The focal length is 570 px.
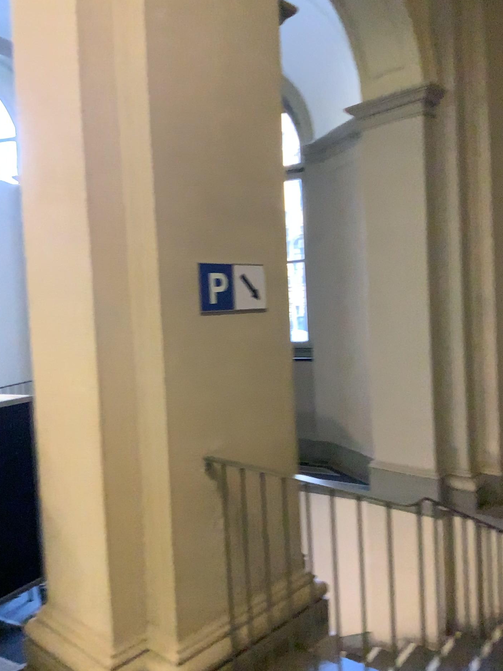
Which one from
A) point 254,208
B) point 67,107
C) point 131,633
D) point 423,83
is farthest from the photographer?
point 423,83

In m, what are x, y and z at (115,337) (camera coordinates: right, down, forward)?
(-0.56, 0.01, 2.35)

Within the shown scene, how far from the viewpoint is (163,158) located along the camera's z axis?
2.28 metres

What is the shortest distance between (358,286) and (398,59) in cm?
178

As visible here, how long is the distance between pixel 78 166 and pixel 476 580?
3946 mm

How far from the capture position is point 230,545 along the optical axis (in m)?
2.57

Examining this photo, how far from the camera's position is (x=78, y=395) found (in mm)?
2302

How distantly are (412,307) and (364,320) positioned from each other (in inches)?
16.6

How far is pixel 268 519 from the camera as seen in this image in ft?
9.13

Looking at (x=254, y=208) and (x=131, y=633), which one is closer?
(x=131, y=633)

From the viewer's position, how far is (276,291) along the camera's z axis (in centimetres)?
281

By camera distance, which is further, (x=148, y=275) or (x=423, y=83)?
(x=423, y=83)

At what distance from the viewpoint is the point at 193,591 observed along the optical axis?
2416 millimetres

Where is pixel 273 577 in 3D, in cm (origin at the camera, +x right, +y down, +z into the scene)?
(11, 118, 279)

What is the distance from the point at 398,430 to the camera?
459 cm

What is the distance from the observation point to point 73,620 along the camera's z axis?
7.97ft

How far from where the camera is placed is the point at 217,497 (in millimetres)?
2501

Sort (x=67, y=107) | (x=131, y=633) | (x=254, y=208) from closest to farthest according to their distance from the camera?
1. (x=67, y=107)
2. (x=131, y=633)
3. (x=254, y=208)

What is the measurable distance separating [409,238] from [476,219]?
21.3 inches

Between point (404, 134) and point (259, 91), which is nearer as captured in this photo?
point (259, 91)

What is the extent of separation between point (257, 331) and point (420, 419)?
7.68 ft

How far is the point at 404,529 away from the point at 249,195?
314cm

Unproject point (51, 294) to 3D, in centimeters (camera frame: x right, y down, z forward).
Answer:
(-84, -17, 240)
